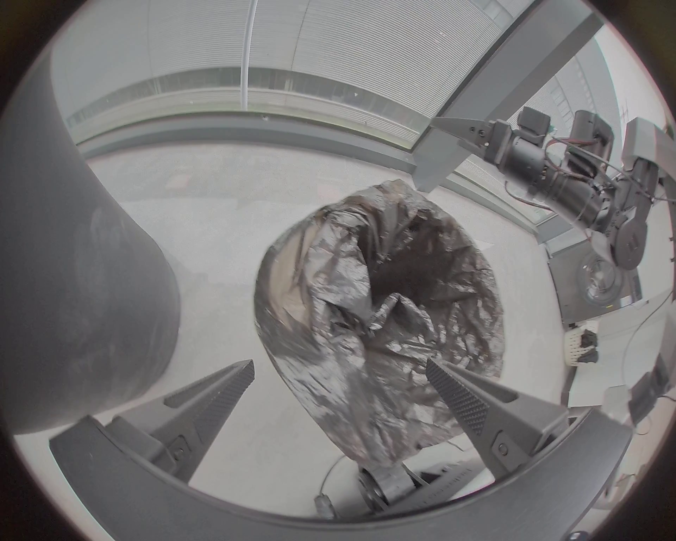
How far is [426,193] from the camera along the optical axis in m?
0.506

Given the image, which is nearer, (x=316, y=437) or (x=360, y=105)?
(x=316, y=437)

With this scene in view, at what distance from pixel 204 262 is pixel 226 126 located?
0.325m

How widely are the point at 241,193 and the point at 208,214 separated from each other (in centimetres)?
7.8

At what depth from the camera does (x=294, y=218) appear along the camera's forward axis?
362 mm

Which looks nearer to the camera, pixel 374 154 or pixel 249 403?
pixel 249 403

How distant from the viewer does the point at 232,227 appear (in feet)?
1.057

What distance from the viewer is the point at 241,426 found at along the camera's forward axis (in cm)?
24.0

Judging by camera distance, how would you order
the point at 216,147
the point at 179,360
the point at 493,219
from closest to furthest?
the point at 179,360, the point at 216,147, the point at 493,219

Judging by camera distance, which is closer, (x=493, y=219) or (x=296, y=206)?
(x=296, y=206)

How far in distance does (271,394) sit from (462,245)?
0.377m

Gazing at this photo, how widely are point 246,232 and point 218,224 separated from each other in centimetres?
5.9

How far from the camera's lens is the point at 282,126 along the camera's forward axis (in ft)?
1.189

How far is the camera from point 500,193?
25.19 inches

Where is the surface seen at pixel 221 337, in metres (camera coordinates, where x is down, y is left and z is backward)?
(0.116, 0.208, -0.282)

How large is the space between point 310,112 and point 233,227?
37.5 cm

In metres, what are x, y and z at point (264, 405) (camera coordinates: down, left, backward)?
(0.237, 0.131, -0.268)

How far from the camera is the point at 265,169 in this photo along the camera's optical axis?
0.353 m

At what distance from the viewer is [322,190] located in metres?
0.381

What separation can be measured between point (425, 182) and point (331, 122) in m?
0.319

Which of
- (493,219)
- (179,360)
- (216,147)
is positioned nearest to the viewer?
(179,360)

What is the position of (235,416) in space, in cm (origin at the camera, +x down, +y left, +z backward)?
(25.4, 18.3, -24.4)

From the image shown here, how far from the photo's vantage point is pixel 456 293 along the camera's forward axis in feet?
0.712
